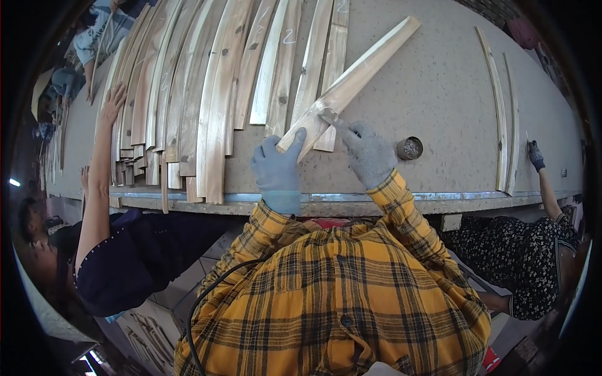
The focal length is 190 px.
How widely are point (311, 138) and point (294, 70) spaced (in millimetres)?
271

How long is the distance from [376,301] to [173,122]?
23.11 inches

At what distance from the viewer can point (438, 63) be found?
1.299 feet

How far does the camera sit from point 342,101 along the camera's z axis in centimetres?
33.5

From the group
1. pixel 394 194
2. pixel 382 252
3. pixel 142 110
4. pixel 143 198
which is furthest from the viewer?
pixel 143 198

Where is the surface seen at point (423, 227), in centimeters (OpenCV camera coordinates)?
(22.3, 7.1, 30.3)

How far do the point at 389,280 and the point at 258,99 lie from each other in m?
0.487

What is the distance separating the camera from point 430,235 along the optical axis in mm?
299

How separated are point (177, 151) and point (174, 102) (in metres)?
0.149

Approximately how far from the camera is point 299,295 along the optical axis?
176 mm

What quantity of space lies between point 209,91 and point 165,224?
1.564 ft

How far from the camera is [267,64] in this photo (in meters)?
0.445

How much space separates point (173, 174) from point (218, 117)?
208 mm

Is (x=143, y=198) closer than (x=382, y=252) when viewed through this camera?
No

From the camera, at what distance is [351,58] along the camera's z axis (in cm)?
43.2

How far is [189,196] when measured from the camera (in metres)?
0.478

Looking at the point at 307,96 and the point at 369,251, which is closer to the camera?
the point at 369,251

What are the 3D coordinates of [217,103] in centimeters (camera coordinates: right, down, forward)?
(-22.6, -22.3, 43.4)

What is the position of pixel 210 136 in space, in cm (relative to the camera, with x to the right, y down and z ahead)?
(-24.0, -13.6, 44.5)

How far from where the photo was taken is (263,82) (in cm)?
45.1

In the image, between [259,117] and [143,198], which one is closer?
[259,117]

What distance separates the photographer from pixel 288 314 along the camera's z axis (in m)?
0.159

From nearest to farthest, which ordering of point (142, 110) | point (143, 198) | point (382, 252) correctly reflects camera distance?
point (382, 252) < point (142, 110) < point (143, 198)
